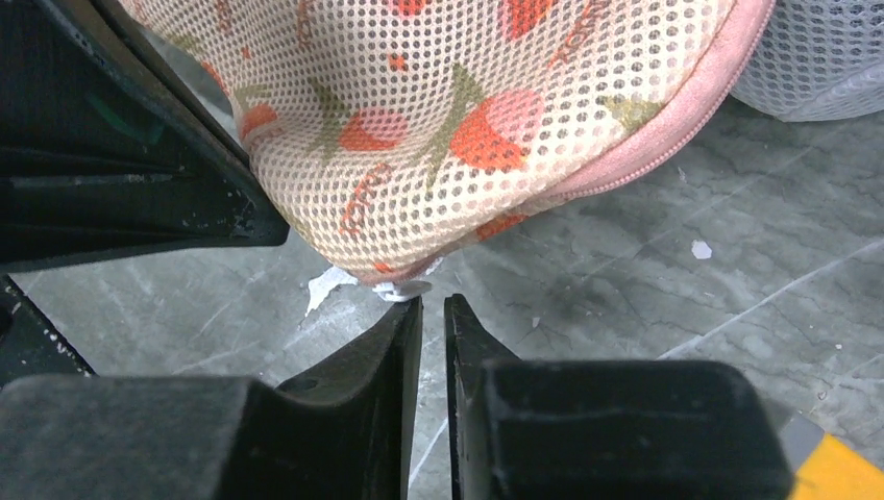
<question>Suppose you trimmed away the left half of the picture. Would most of the laundry bag @ column 811, row 80 remain?</question>
<answer>Yes.</answer>
<question>From which side should air be blown at the yellow block @ column 836, row 476 to move it toward the photo's middle, left or right?</question>
<answer>Right.</answer>
